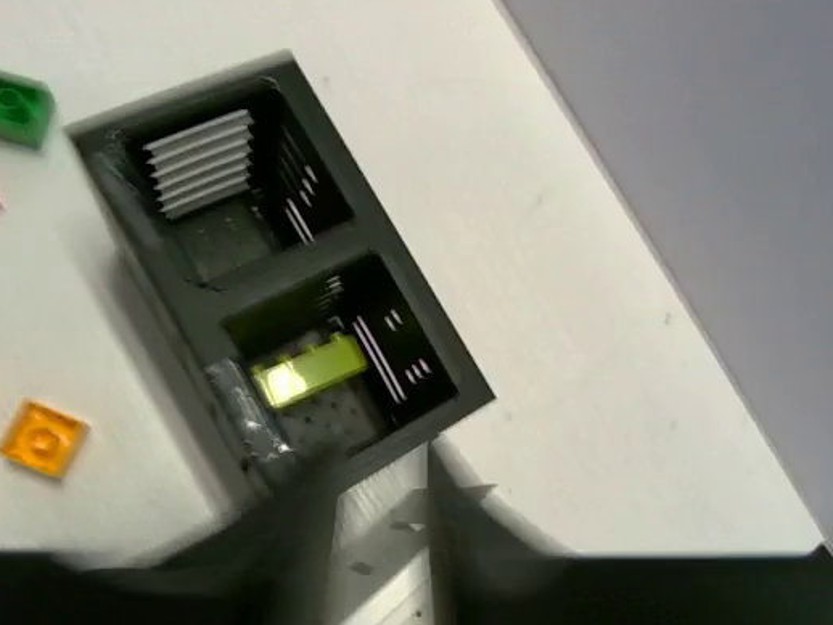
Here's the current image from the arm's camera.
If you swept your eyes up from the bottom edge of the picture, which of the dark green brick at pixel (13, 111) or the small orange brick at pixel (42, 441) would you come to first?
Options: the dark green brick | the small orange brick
the small orange brick
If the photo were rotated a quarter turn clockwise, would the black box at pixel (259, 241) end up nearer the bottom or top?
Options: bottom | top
top
